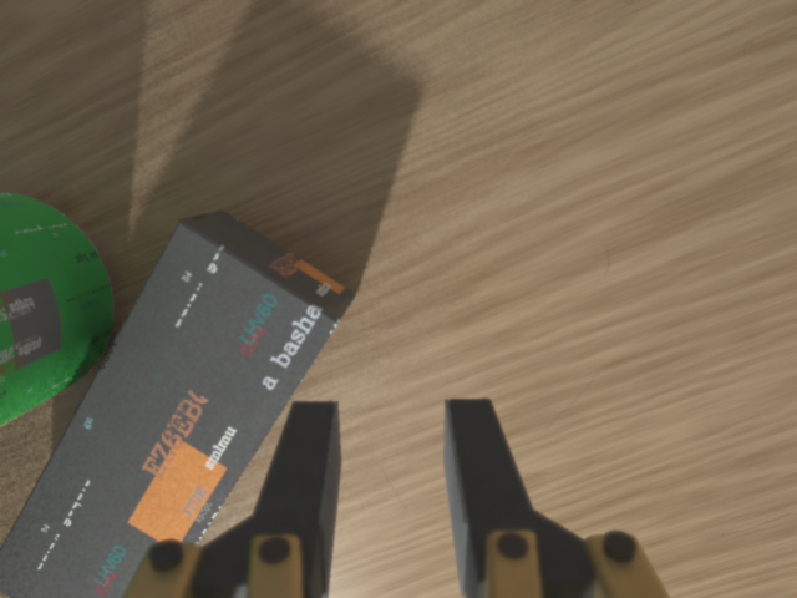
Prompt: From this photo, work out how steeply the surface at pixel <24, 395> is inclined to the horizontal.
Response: around 90°

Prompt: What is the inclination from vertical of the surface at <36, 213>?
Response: around 0°

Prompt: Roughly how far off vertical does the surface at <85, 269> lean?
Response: around 0°

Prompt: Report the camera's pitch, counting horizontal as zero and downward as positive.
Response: around 77°

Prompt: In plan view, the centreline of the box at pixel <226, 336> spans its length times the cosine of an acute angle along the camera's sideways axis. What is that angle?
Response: around 58°

